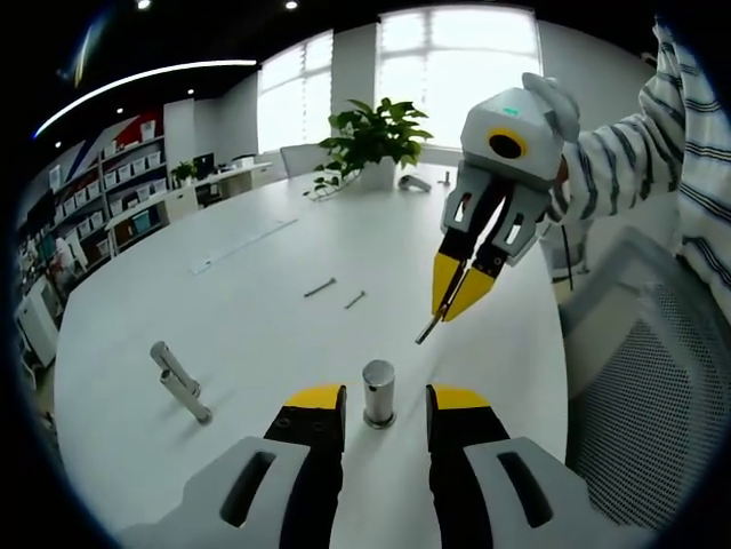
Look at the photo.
1. How do the spot at pixel (490, 92) and the spot at pixel (260, 422) compare, which is closer to the camera?
the spot at pixel (260, 422)
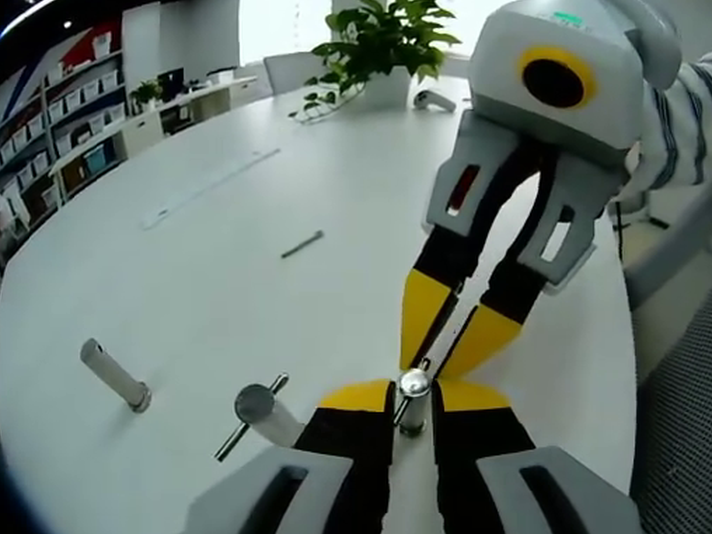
2. How do the spot at pixel (324, 67) and the spot at pixel (194, 440) compare, which is closer to the camera?
the spot at pixel (194, 440)
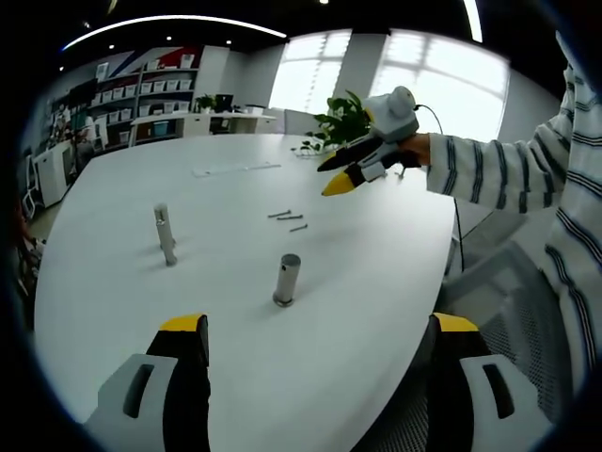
3. How do the spot at pixel (356, 363) and the spot at pixel (213, 388) compare, which is closer to the camera?
the spot at pixel (213, 388)
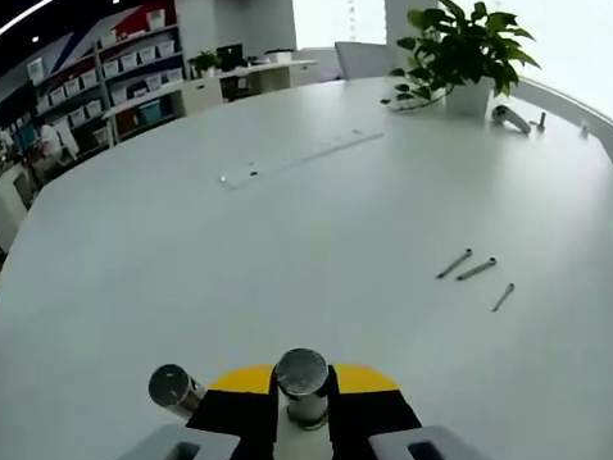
4. How do the spot at pixel (259, 255) and the spot at pixel (330, 27) compare, which is closer to the camera?
the spot at pixel (259, 255)
